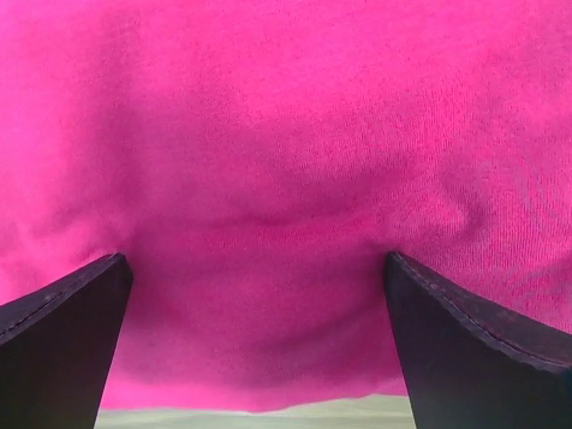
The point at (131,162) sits 13.5 cm from the camera.
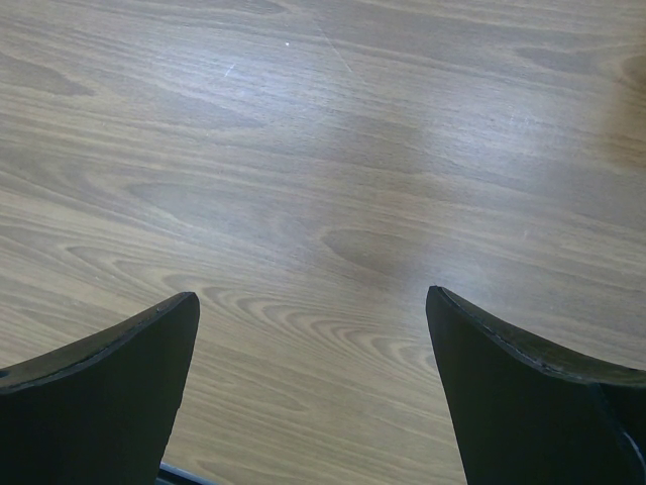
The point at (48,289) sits 34.8 cm from the camera.
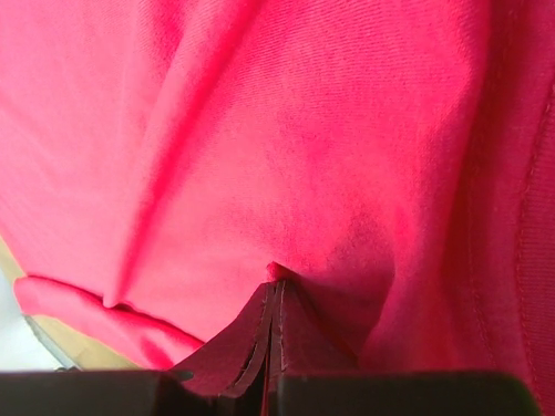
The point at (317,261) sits 12.4 cm from the camera.
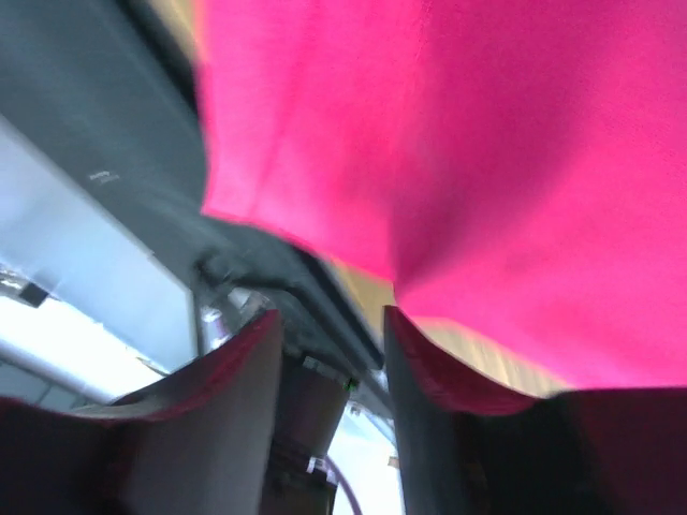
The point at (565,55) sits 8.3 cm from the camera.
